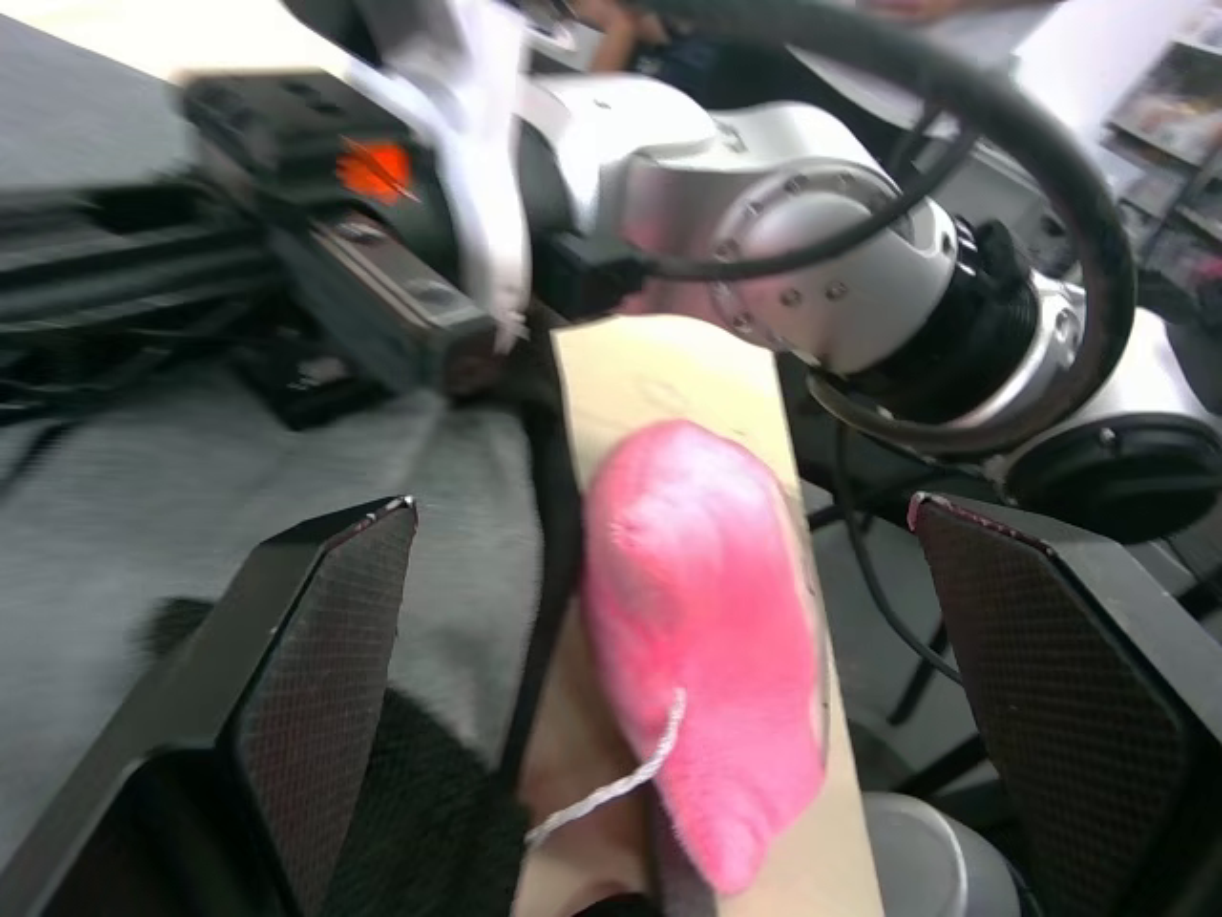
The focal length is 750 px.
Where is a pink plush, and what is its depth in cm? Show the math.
Pixel: (707, 625)
Endpoints: (652, 427), (758, 867)
Size in the image = sqrt((758 - 652)^2 + (867 - 427)^2) = 453 px
Physical size: about 12.1 cm
Distance = focal length * physical size / size in the image = 750 * 12.1 / 453 = 20.0 cm
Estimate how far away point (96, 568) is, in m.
0.13
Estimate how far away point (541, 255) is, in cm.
16.9
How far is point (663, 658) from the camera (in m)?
0.19
